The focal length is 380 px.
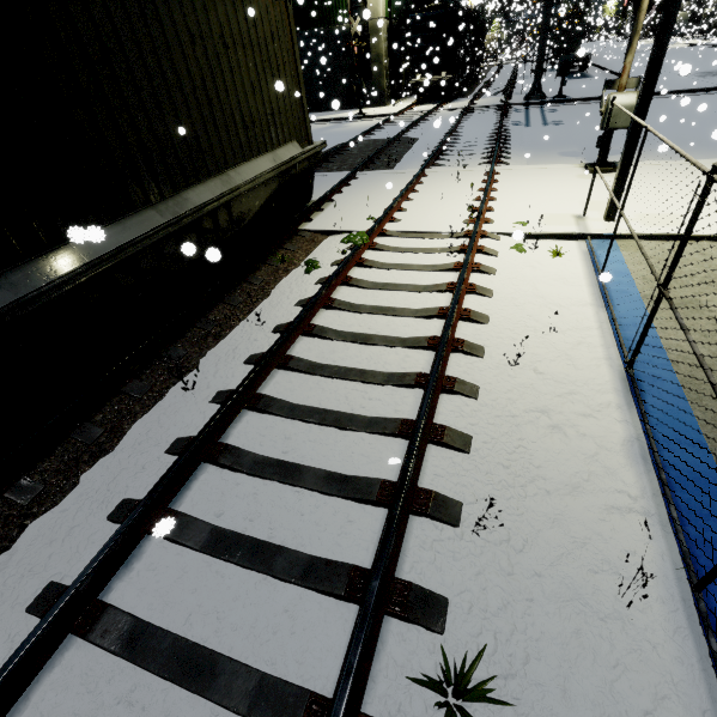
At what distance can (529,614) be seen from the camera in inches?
104

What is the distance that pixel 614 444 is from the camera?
367 cm

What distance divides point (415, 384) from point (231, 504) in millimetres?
2257

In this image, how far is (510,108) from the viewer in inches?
853

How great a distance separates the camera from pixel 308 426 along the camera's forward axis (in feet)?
13.6

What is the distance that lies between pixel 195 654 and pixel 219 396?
261 cm

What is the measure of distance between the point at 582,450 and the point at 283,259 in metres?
6.24

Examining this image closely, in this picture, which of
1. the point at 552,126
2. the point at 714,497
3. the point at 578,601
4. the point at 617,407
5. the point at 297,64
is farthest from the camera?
the point at 552,126

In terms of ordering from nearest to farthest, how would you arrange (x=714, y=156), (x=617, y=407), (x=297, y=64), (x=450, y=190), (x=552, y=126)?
(x=617, y=407) < (x=297, y=64) < (x=450, y=190) < (x=714, y=156) < (x=552, y=126)

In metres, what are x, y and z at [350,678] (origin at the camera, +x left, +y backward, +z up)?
(0.05, -2.17, -1.84)

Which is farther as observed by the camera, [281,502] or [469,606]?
[281,502]

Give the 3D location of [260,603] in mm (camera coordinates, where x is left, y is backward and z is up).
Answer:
(720, -2785, -1803)

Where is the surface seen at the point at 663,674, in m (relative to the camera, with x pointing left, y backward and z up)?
(-1.88, -2.32, -1.95)

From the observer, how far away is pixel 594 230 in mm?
7322

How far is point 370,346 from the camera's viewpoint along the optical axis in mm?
5205

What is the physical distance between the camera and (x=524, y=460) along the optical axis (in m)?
3.62

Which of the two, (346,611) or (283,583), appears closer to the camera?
(346,611)

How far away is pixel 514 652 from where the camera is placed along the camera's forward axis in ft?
8.09

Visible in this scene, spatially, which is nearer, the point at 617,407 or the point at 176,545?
the point at 176,545

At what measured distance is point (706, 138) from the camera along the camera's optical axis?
1294 cm

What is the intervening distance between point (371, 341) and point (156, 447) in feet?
9.39

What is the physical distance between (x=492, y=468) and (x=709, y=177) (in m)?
3.00

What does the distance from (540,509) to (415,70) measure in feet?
100
